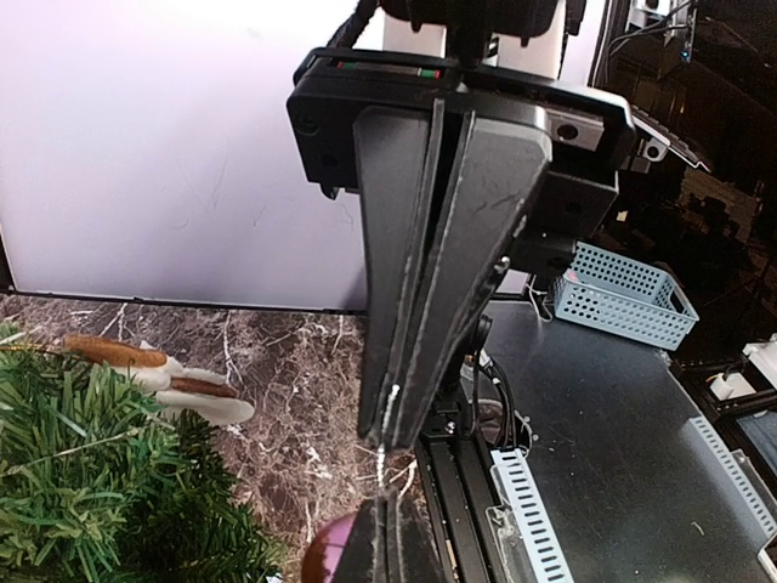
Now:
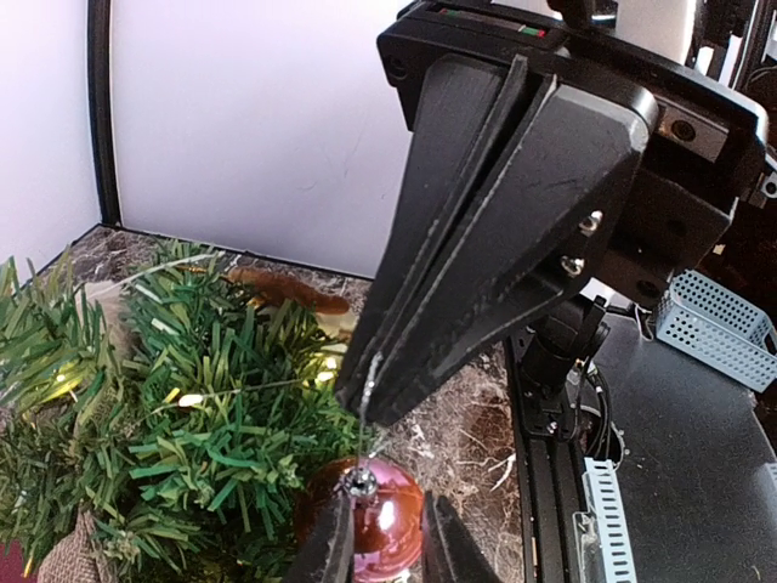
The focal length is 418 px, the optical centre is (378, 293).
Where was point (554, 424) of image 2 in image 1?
[452, 424]
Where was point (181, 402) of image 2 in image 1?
[9, 472]
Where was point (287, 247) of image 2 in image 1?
[172, 287]
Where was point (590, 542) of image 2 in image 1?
[508, 535]
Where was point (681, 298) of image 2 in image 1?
[578, 273]
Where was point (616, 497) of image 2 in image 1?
[530, 485]
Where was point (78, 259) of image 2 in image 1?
out of view
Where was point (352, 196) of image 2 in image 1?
[225, 227]
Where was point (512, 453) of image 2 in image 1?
[413, 460]
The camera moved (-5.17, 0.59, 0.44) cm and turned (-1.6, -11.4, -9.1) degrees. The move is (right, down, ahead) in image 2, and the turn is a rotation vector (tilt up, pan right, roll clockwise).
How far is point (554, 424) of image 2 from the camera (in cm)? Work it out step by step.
In image 1: (452, 424)
Lens distortion: too large to triangulate
Estimated depth ~ 43.2 cm
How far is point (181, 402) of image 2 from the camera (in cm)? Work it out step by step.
In image 1: (9, 472)
Lens distortion: too large to triangulate
Estimated depth ~ 11.2 cm
